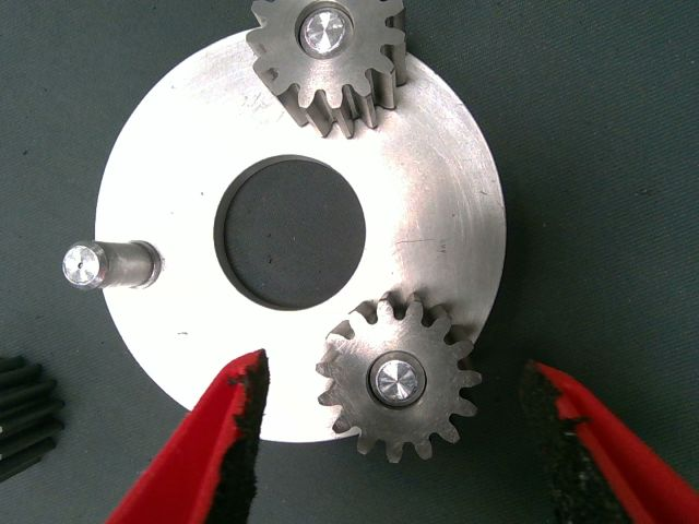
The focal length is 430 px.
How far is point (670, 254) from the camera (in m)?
0.130
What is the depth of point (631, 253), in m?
0.131
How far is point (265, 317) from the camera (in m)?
0.136
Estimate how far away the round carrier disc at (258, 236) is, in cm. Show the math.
Physical span: about 13.2 cm
Edge pixels: (96, 214), (500, 269)
Apparent span = sqrt((500 - 96)^2 + (269 - 214)^2) = 408 px
Depth = focal length * physical span / apparent span = 430 * 13.2 / 408 = 13.9 cm
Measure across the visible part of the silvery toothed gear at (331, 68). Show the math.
Physical span: about 4.2 cm
Edge pixels: (255, 68), (405, 68)
Apparent span = 405 - 255 = 150 px
